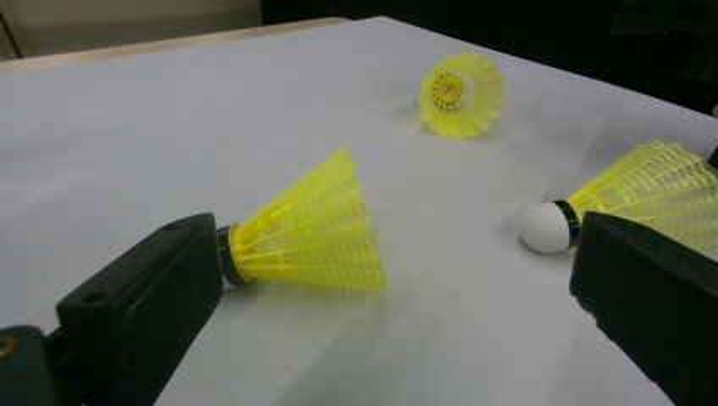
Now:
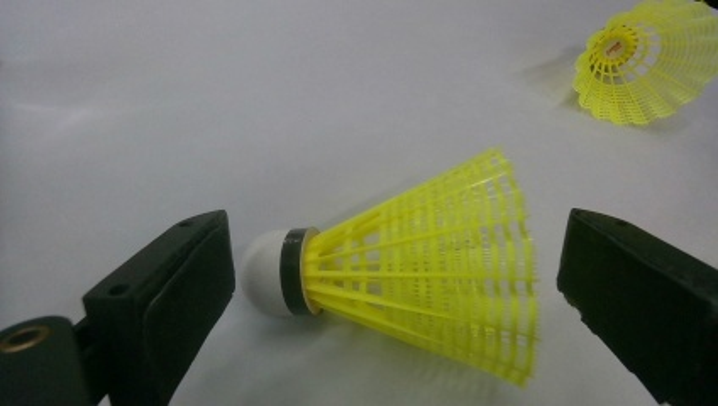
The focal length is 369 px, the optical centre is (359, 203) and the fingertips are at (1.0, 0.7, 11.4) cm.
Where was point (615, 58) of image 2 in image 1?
[451, 96]
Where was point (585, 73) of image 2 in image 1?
[430, 107]
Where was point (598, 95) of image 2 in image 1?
[443, 121]
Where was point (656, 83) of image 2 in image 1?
[478, 108]
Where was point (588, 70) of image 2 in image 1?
[433, 105]
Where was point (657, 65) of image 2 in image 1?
[476, 96]
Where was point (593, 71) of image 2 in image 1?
[437, 106]
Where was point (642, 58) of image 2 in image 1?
[467, 93]
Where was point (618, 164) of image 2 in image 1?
[462, 164]
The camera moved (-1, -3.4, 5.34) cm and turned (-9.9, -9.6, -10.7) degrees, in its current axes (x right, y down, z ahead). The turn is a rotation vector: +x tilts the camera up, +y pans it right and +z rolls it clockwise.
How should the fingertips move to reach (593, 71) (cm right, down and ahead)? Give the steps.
Match in image 1: (437, 106)
Lens distortion: small
Without the rotation = (437, 106) rotated by (9.9, 9.6, 10.7) degrees = (537, 51)
Disparity in x = 537 − 593 = -56 px
Pixels from centre = 537 − 359 = 178 px
Depth = (focal length × move right − pixels from centre × move ahead) ÷ disparity = (369 × (-1) − 178 × 5.34) ÷ (-56) = (-369 − 950.52) ÷ (-56) = -1319.52 ÷ (-56) = 23.6 cm
Right of the camera ≈ 15.2 cm
Down from the camera ≈ -8.5 cm
Offset = (right, down, depth) − fingertips = (15.2, -8.5, 23.6) − (1.0, 0.7, 11.4) = (14.2, -9.2, 12.2) cm
Would closing now pinch that exact spot? no
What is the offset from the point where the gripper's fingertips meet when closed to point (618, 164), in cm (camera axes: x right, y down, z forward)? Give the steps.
Match in image 1: (462, 164)
Lens distortion: small
Without the rotation = (462, 164) rotated by (9.9, 9.6, 10.7) degrees = (549, 121)
Disparity in x = 549 − 618 = -69 px
Pixels from centre = 549 − 359 = 190 px
Depth = (focal length × move right − pixels from centre × move ahead) ÷ disparity = (369 × (-1) − 190 × 5.34) ÷ (-69) = (-369 − 1014.6) ÷ (-69) = -1383.6 ÷ (-69) = 20.1 cm
Right of the camera ≈ 14.3 cm
Down from the camera ≈ -2.1 cm
Offset = (right, down, depth) − fingertips = (14.3, -2.1, 20.1) − (1.0, 0.7, 11.4) = (13.3, -2.8, 8.7) cm
Would closing now pinch that exact spot? no
